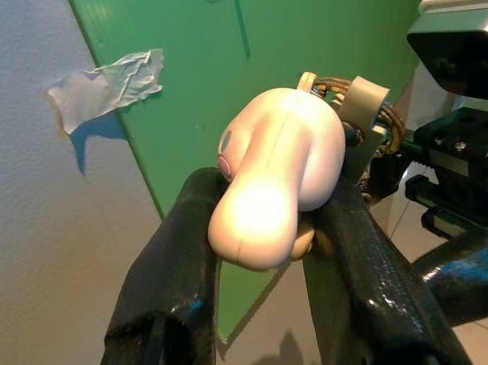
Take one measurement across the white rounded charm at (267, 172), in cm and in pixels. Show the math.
True span ≈ 2.5 cm
Endpoints: (219, 155), (330, 194)
Apparent span = √((330 - 219)² + (194 - 155)²) = 118 px
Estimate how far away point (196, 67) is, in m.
0.234
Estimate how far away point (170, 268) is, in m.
0.066
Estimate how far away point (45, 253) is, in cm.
20.3
